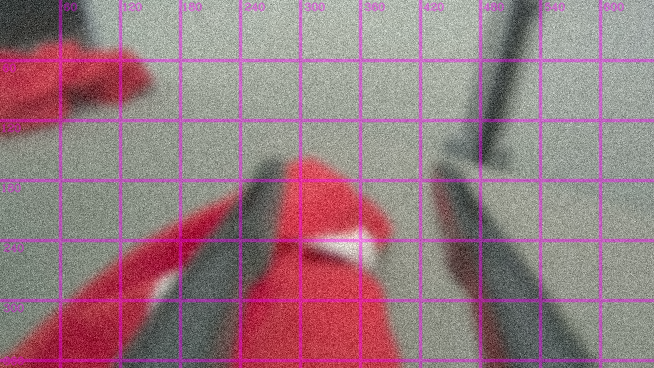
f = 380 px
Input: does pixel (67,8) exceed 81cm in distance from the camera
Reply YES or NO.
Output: YES
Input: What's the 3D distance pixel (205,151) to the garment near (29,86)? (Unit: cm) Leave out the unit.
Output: 22.1
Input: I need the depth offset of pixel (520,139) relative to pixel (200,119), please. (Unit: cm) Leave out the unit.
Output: 19.6
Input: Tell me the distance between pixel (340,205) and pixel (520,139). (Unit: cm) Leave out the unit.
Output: 55.4
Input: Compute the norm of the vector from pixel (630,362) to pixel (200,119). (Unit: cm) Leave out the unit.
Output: 44.3
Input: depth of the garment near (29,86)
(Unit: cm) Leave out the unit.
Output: 42.5
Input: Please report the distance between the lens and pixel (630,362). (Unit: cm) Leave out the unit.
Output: 20.3
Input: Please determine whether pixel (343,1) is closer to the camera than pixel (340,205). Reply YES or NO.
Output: NO
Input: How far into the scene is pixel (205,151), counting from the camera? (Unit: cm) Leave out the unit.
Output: 38.5
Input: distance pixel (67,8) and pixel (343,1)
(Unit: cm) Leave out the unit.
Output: 178.9
